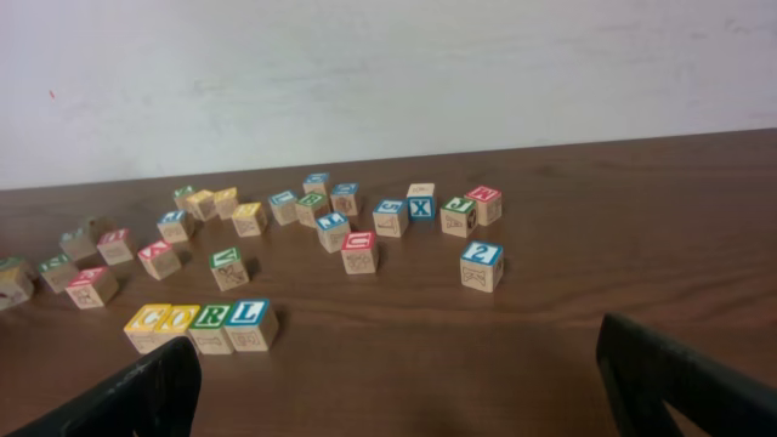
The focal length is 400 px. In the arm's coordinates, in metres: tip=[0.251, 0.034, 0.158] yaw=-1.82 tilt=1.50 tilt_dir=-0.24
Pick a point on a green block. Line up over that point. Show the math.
Green block: pixel (222, 259)
Where the gripper would land: below the picture
Error right in the picture ≈ -0.183 m
Error up in the picture ≈ 0.258 m
Picture right, in the arm's axes = (cos(yaw), sin(yaw)) = (cos(-1.82), sin(-1.82)) = (-0.247, -0.969)
Picture up, in the arm's axes = (-sin(yaw), cos(yaw)) = (0.969, -0.247)
Move = error right · picture right + error up · picture up = -0.183 · (-0.247, -0.969) + 0.258 · (0.969, -0.247) = (0.295, 0.114) m
New position = tip + move = (0.251, 0.034) + (0.295, 0.114) = (0.546, 0.148) m
Distance to move = √(0.295² + 0.114²) = 0.316 m
Already lined up (within 0.02 m)? 0.316 ≥ 0.02, so no
